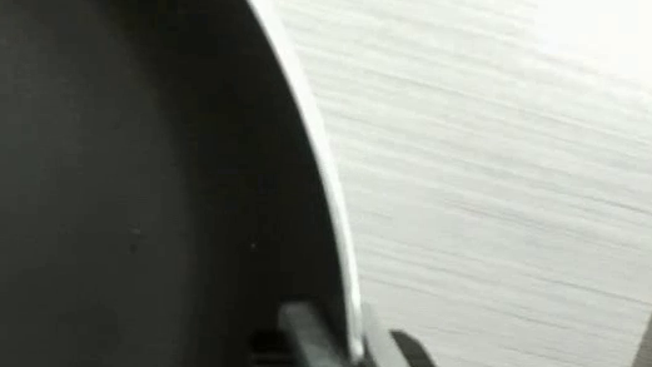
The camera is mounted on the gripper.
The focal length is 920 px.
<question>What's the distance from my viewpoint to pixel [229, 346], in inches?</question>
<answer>8 in.</answer>
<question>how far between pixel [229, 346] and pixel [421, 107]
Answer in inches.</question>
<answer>3 in.</answer>
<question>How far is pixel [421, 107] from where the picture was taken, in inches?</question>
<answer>10 in.</answer>
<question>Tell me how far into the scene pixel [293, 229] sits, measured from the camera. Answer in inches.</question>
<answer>7 in.</answer>
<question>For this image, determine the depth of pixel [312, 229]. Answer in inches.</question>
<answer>6 in.</answer>
